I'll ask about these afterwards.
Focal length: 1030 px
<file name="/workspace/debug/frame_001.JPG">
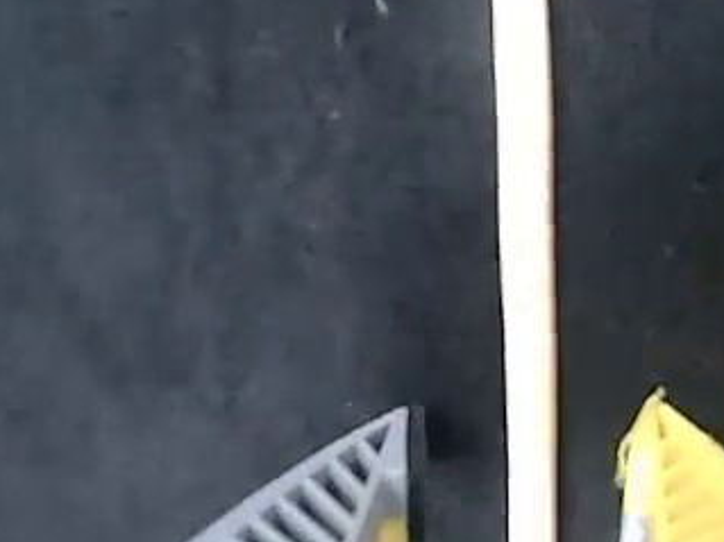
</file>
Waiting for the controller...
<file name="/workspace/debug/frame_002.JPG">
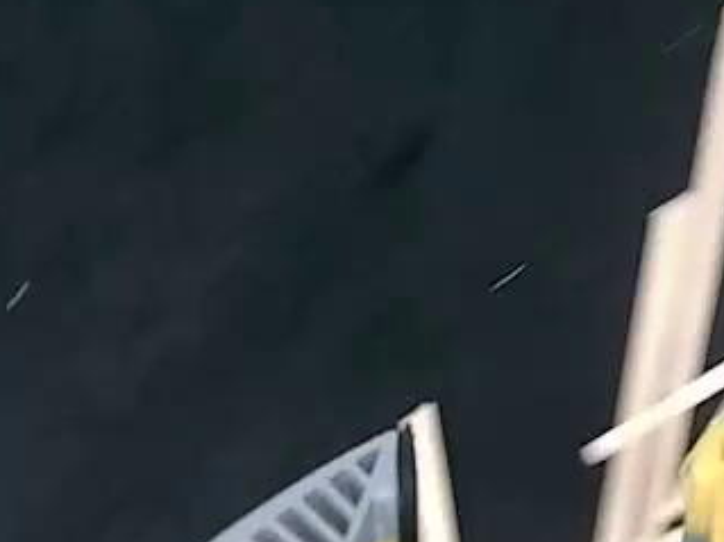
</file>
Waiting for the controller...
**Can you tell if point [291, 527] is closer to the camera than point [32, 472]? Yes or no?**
yes

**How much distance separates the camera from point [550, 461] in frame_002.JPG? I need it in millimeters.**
257 mm

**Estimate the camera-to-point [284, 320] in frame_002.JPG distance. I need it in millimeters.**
253 mm

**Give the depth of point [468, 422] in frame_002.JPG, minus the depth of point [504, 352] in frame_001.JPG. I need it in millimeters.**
135 mm

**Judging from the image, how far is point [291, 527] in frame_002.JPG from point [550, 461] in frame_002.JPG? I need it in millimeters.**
158 mm

